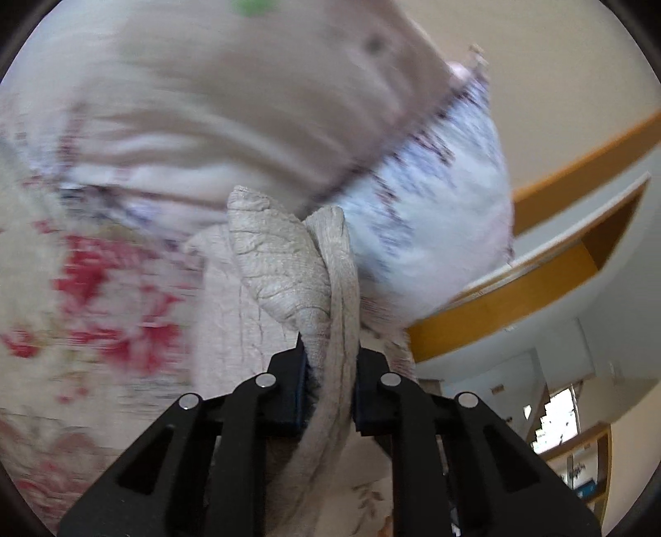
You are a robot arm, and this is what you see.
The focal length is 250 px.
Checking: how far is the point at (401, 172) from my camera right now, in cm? Maybe 28.4 centimeters.
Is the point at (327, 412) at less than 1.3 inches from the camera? Nope.
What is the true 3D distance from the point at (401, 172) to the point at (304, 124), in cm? Estimated: 15.4 centimeters.
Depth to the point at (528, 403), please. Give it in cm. 301.4 centimeters from the camera.
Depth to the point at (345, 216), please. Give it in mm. It's 303 millimeters away.
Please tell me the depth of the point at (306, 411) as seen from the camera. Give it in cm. Somewhere near 7.9 centimeters.
